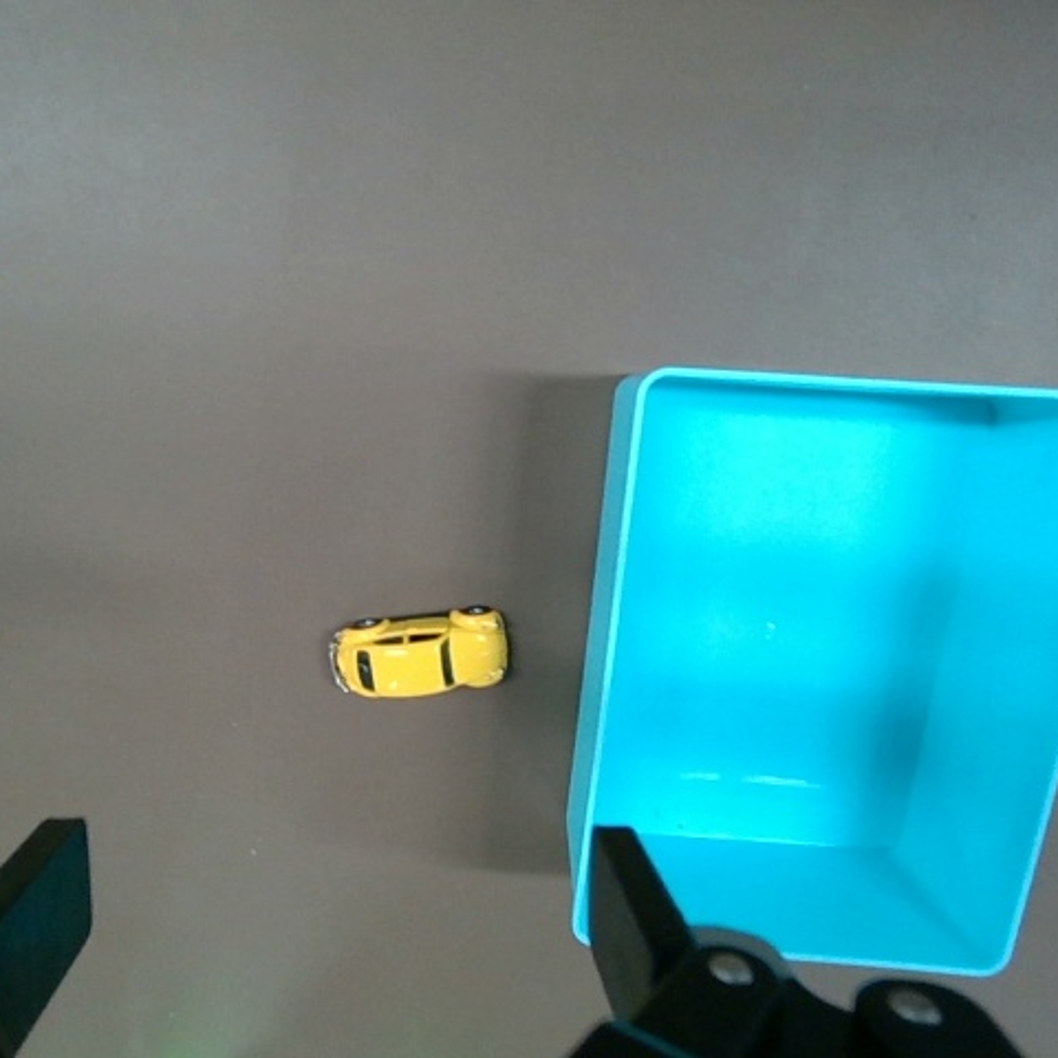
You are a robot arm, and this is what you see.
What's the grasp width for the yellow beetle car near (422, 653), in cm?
Just about 4.6 cm.

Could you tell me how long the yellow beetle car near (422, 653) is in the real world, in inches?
Around 4.2 in, longest side.

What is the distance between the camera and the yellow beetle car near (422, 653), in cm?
50.2 cm.

